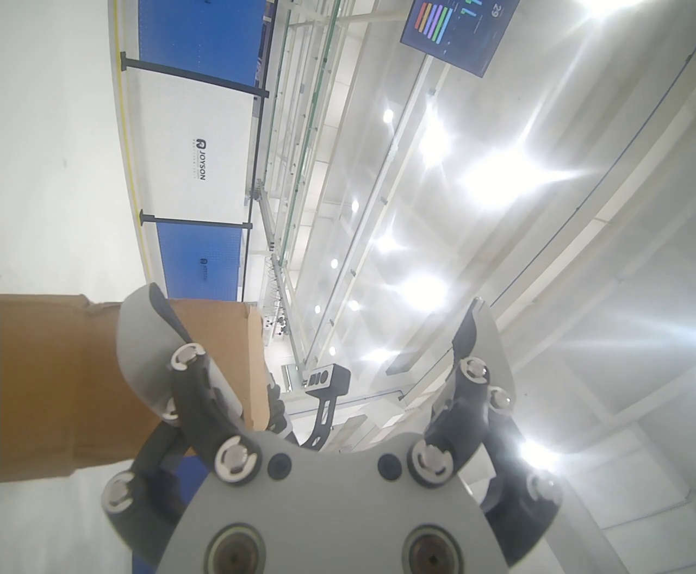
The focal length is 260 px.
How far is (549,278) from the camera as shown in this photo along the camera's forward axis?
3611 mm

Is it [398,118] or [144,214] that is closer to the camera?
[144,214]

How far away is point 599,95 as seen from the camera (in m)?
2.663

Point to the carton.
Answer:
(61, 380)

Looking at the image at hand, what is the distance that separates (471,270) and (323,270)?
3437 millimetres

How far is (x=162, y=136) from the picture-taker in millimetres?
2357

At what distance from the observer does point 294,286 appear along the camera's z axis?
24.277ft

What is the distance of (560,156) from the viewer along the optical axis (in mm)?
3143

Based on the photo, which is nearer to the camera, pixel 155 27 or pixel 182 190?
pixel 155 27

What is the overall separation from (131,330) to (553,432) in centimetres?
533.6

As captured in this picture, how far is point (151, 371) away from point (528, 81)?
4.655m

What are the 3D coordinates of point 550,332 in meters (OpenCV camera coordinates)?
(3.110, 0.666, 3.689)

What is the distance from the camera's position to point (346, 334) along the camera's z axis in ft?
22.273

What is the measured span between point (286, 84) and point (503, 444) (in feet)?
21.153

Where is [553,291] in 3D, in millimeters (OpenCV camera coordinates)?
(3115, 60, 3632)

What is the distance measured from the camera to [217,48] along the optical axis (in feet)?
6.635

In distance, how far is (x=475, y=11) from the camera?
2.278m

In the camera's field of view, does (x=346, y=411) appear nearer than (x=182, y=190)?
No
